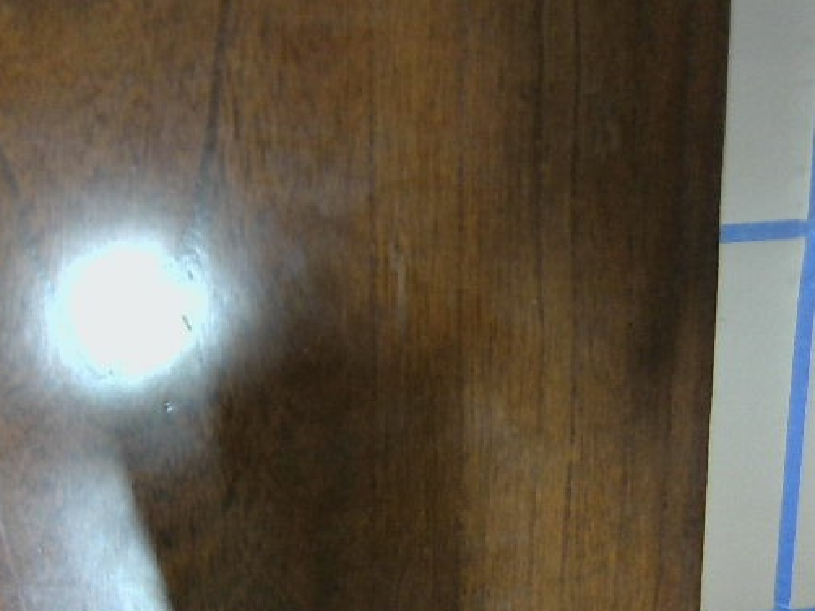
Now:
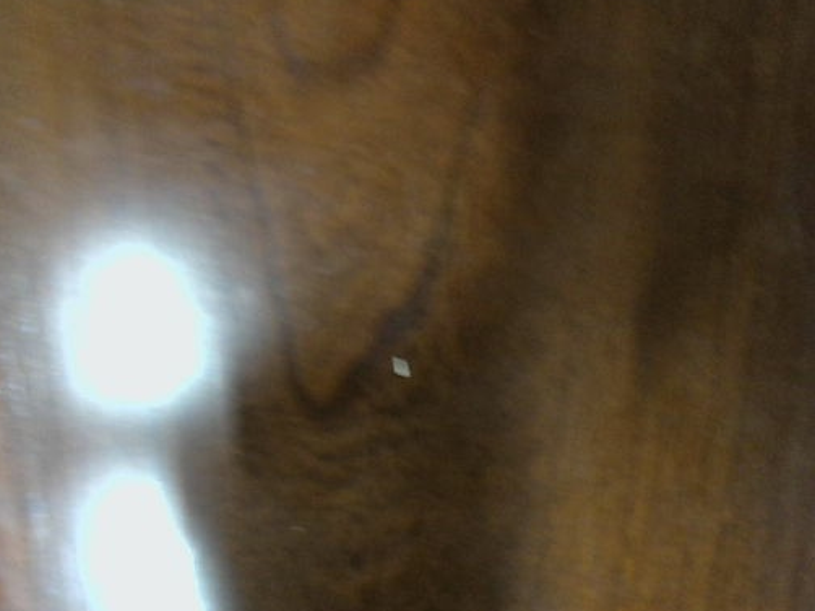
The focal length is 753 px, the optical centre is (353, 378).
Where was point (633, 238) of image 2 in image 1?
[428, 156]
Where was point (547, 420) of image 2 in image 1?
[362, 368]
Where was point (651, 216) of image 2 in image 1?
[445, 130]
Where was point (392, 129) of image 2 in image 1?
[135, 56]
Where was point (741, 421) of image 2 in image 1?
[578, 352]
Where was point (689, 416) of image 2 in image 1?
[519, 351]
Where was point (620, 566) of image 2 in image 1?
[466, 519]
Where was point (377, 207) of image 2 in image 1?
[133, 146]
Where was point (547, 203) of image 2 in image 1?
[325, 126]
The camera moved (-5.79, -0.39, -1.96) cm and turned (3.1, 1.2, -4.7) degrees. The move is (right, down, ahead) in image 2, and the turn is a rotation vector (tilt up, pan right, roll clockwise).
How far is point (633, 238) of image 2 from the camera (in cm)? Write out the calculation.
Match in image 1: (428, 156)
Lens distortion: small
Without the rotation = (428, 156) rotated by (-3.1, -1.2, 4.7) degrees = (427, 206)
Disparity in x = 427 - 633 = -206 px
Pixels from centre = 427 - 353 = 74 px
Depth = (focal length * move right - pixels from centre * move ahead) / disparity = (753 * (-5.79) - 74 * (-1.96)) / (-206) = (-4359.87 - (-145.04)) / (-206) = -4214.83 / (-206) = 20.5 cm
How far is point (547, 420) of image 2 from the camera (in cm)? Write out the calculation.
Match in image 1: (362, 368)
Lens distortion: small
Without the rotation = (362, 368) rotated by (-3.1, -1.2, 4.7) degrees = (345, 409)
Disparity in x = 345 - 547 = -202 px
Pixels from centre = 345 - 353 = -8 px
Depth = (focal length * move right - pixels from centre * move ahead) / disparity = (753 * (-5.79) - (-8) * (-1.96)) / (-202) = (-4359.87 - 15.68) / (-202) = -4375.55 / (-202) = 21.7 cm
